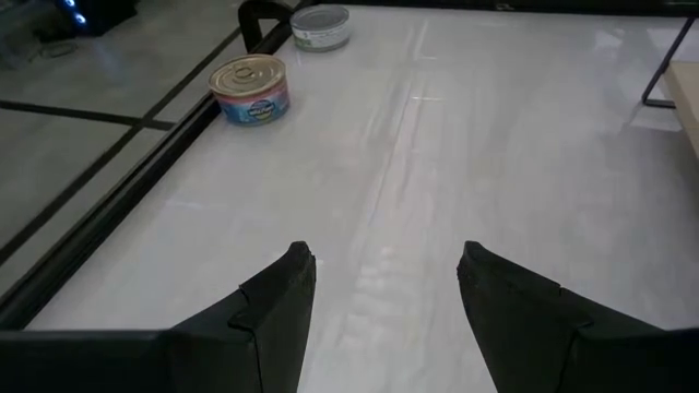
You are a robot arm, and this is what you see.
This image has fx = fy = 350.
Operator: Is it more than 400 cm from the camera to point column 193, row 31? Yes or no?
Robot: No.
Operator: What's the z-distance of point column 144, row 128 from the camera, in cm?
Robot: The camera is 187.3 cm from point column 144, row 128.
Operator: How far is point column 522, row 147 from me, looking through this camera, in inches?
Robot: Its depth is about 13.8 in.
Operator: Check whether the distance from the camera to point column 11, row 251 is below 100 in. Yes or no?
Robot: Yes.
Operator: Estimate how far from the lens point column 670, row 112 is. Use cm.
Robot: Estimated at 36.8 cm.
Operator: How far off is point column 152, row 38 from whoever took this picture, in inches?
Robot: 103.5 in, roughly.
